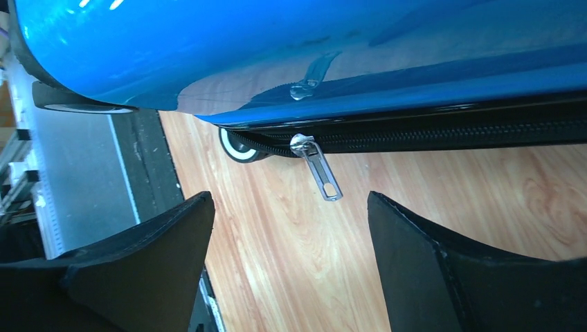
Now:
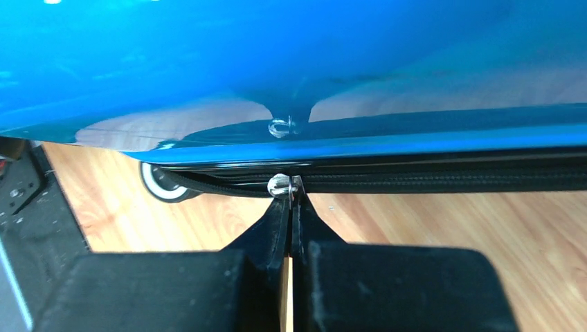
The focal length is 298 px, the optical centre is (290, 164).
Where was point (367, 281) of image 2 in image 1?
on the gripper
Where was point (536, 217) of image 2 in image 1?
hidden
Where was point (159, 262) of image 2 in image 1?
on the gripper
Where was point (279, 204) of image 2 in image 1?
on the gripper
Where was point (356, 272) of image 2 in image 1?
on the gripper
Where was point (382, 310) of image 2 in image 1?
on the gripper
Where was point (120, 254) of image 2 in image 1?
on the gripper
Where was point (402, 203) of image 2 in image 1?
hidden
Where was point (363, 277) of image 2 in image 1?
on the gripper
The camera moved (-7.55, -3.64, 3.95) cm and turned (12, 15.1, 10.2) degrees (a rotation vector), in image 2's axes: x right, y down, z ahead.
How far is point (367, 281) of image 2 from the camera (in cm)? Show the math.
In image 1: it moves with the camera, so can't triangulate
Depth ≈ 3.2 cm
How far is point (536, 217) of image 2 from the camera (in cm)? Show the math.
In image 1: hidden, so can't triangulate
Depth ≈ 19.6 cm
